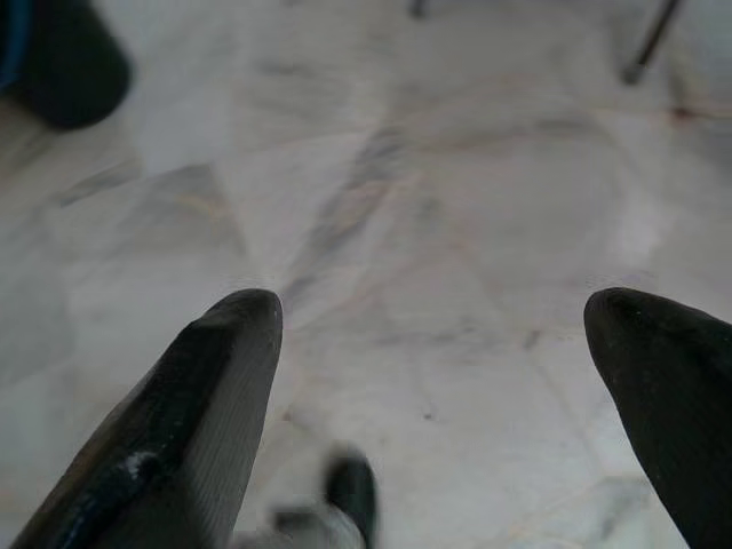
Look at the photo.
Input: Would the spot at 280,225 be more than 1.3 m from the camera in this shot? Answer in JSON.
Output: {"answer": false}
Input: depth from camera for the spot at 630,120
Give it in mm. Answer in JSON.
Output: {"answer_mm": 859}
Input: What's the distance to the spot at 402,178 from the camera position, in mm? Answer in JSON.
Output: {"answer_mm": 830}
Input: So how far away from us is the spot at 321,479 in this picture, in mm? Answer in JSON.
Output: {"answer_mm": 664}
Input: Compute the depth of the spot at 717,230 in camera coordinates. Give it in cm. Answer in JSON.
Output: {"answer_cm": 81.4}
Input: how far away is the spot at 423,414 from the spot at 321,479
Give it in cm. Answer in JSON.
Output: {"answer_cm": 17.1}
